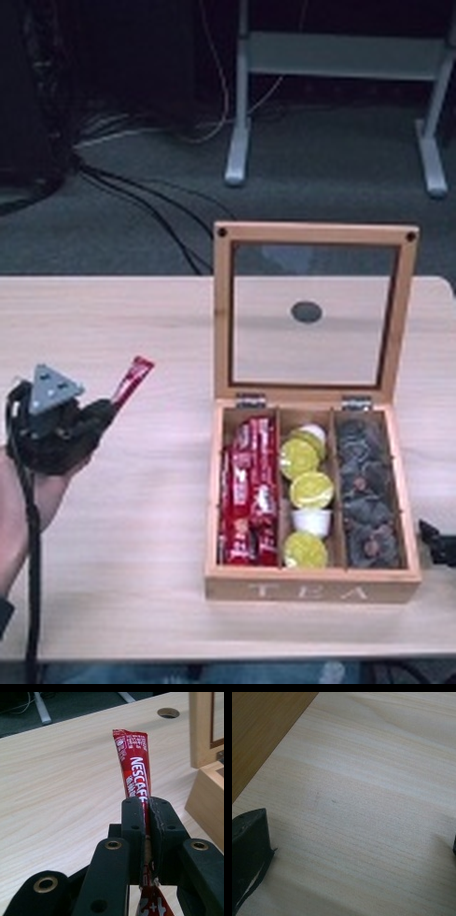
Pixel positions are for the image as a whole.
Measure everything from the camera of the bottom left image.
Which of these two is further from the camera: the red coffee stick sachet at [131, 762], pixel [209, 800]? The farther one is pixel [209, 800].
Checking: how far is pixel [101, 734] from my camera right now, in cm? I'd estimate 40.0 cm.
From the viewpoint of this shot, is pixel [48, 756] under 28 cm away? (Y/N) N
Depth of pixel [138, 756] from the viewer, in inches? Close to 5.1 in.
